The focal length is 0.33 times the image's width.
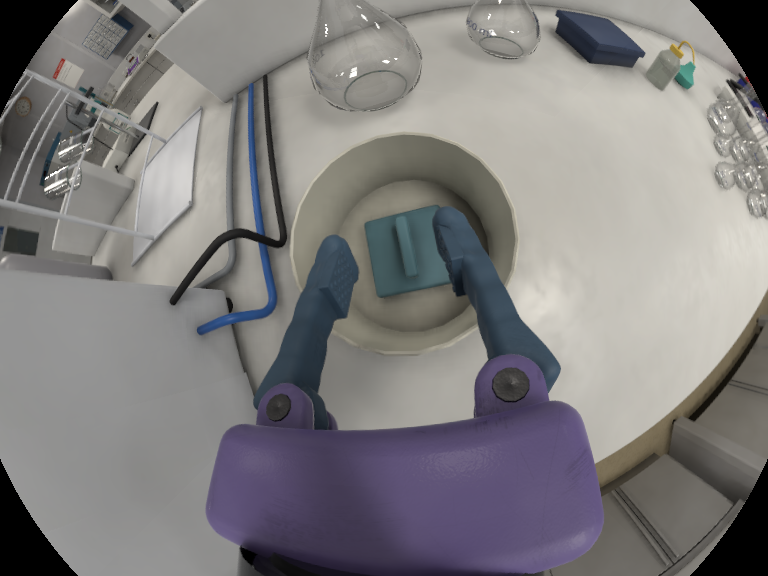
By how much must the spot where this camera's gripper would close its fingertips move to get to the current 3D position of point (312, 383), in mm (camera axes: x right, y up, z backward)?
(-31, -58, 48)

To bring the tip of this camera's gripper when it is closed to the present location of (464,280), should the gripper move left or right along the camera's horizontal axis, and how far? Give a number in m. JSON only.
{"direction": "right", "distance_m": 0.027}

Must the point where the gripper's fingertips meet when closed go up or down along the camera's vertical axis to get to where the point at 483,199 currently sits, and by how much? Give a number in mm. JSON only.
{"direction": "up", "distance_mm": 47}

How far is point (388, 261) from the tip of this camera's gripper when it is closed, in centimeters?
8.5

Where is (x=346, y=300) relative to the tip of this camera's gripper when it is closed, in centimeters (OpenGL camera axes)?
(-2.3, -2.9, 1.4)

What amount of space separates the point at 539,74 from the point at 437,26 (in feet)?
0.590

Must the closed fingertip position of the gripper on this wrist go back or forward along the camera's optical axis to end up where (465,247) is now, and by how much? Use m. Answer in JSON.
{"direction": "back", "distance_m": 0.036}

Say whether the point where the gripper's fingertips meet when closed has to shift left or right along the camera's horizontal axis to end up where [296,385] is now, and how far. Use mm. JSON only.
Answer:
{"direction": "left", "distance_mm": 34}

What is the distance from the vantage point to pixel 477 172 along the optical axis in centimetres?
16.3

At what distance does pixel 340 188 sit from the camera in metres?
0.204

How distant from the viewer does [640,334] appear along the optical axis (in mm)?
166

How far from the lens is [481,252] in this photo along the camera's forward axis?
3.70 inches

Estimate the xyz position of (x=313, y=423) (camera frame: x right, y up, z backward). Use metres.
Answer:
(-0.021, -0.040, -0.065)

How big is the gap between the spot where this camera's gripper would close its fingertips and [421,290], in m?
0.094

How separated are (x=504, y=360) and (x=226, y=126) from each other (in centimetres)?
48.7

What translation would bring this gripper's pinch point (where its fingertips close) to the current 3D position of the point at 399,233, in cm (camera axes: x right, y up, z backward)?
(0.8, 2.1, -6.7)

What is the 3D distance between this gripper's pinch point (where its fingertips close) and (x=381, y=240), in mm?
90

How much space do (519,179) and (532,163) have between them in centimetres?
2.7

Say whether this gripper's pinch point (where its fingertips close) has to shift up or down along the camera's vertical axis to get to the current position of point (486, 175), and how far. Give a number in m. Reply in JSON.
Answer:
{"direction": "up", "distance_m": 0.055}

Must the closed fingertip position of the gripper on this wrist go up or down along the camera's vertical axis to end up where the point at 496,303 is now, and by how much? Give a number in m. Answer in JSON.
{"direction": "down", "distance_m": 0.028}
